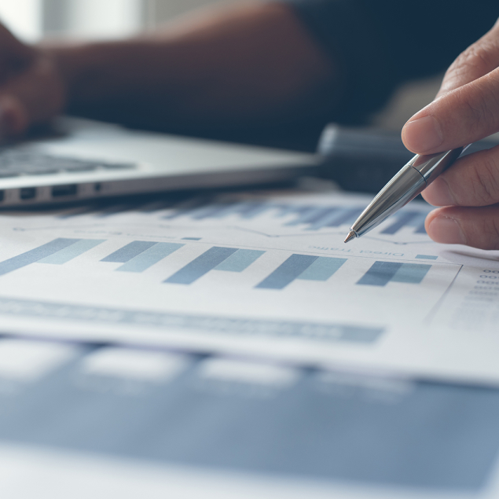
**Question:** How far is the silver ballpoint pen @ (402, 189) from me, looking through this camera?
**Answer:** 32cm

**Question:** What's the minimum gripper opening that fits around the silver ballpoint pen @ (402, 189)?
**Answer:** 1cm

